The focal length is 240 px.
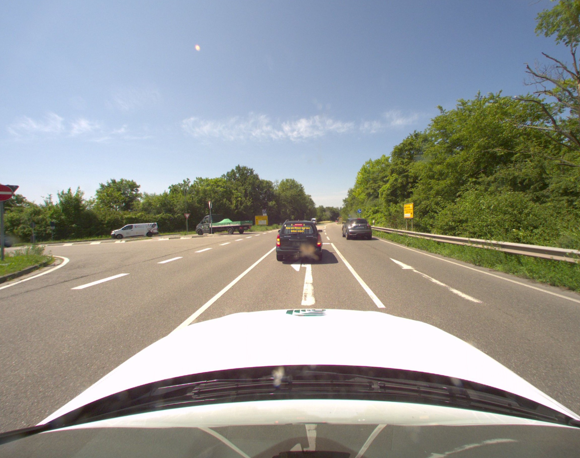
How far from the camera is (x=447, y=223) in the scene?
12.2m

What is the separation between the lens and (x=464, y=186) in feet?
41.8

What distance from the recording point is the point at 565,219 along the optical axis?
7333 mm

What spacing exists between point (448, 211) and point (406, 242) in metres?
2.79

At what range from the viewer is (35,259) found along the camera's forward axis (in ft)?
31.0

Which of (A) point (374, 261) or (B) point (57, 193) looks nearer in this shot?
(A) point (374, 261)

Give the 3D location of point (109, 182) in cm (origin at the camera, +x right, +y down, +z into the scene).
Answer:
(-3250, -848, 4569)

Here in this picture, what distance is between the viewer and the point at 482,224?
32.9 ft

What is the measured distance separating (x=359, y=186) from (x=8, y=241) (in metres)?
54.1

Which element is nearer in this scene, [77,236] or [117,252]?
[117,252]

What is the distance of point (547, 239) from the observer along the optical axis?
752cm

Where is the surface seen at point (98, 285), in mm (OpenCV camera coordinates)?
(-4498, 1300, 6084)

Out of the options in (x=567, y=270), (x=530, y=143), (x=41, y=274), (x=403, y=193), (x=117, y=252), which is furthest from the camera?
(x=403, y=193)

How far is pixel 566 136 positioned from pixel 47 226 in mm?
52307

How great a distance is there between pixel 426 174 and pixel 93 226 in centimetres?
4367

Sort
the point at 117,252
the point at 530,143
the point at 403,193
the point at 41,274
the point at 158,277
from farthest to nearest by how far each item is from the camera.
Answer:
the point at 403,193 > the point at 117,252 > the point at 530,143 > the point at 41,274 > the point at 158,277

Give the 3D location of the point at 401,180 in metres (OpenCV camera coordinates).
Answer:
(11.76, -5.01, 24.77)

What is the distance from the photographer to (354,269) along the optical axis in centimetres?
728

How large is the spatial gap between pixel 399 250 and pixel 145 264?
33.9ft

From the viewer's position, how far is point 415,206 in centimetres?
1878

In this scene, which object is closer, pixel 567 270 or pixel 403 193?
pixel 567 270

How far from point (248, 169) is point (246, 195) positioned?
7441mm

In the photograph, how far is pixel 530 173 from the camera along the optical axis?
9.12 m
